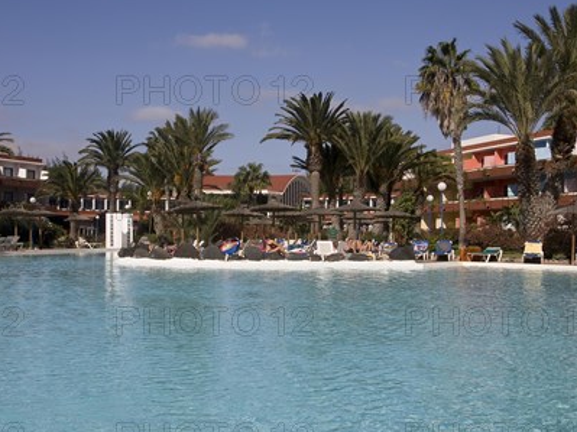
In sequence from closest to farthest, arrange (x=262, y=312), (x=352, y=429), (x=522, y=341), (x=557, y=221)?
(x=352, y=429), (x=522, y=341), (x=262, y=312), (x=557, y=221)

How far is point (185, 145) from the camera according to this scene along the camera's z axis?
49076 mm

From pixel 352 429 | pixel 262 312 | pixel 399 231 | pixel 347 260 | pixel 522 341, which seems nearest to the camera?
pixel 352 429

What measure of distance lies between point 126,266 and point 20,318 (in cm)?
1504

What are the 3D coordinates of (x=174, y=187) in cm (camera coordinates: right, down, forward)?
(-851, -215, 5234)

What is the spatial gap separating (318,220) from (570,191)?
17587 millimetres

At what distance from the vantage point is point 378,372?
824 cm

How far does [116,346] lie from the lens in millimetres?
9564

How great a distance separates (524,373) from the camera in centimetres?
833

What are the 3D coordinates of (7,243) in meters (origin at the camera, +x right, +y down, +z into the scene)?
(-16.21, 1.58, 40.10)

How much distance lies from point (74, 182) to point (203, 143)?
1660 centimetres

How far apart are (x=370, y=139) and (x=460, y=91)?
5963 millimetres

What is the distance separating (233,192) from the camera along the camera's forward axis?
7386 cm

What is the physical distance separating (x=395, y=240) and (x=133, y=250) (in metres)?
19.8

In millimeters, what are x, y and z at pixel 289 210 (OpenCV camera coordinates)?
(58, -260, 32731)

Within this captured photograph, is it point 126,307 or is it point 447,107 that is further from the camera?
point 447,107

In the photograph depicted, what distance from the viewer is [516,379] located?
8.05m

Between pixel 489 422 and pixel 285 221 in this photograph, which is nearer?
pixel 489 422

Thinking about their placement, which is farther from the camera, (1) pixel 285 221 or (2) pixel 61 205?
(2) pixel 61 205

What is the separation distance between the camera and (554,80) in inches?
1183

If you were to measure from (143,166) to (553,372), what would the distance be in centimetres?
4660

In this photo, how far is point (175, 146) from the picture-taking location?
48885mm

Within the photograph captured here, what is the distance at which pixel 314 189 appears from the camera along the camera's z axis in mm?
43311
